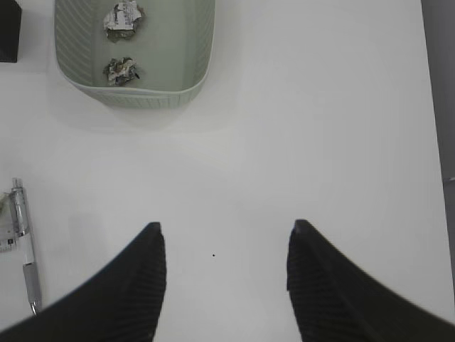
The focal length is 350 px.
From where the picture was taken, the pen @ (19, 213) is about 0.387 metres away.
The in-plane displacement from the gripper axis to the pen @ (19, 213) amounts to 0.223 metres to the left and 0.142 metres down.
